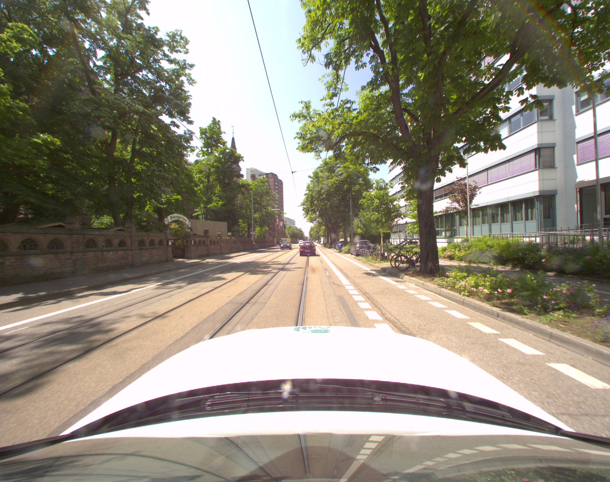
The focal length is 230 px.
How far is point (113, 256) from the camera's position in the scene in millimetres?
13076

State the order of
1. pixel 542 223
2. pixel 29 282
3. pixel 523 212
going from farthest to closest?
pixel 523 212 → pixel 542 223 → pixel 29 282

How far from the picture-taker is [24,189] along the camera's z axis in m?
12.9

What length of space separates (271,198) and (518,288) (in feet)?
163

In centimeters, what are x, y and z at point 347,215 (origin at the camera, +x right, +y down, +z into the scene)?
(467, -294, 2821)

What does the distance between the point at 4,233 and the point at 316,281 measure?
11.7m

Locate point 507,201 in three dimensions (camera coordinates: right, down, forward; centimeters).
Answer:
(1499, -283, 1728)

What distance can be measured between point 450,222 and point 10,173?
114 feet

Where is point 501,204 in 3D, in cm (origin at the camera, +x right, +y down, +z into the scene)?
(1519, -275, 1803)

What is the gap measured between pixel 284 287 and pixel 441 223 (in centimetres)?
2525

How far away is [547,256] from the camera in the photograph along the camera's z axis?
8402mm

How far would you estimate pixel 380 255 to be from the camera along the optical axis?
1487cm

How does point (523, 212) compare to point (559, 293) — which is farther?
point (523, 212)

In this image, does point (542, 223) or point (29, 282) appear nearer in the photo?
point (29, 282)

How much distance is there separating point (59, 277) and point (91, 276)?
1285 millimetres

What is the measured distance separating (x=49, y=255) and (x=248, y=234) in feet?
133

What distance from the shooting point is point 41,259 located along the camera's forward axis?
31.5ft

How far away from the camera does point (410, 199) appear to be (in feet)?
34.7

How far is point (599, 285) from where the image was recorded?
20.7 feet

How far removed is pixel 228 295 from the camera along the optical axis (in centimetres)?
676

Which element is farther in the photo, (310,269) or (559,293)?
(310,269)

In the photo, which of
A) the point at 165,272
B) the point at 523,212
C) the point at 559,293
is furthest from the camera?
the point at 523,212

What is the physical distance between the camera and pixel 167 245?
706 inches
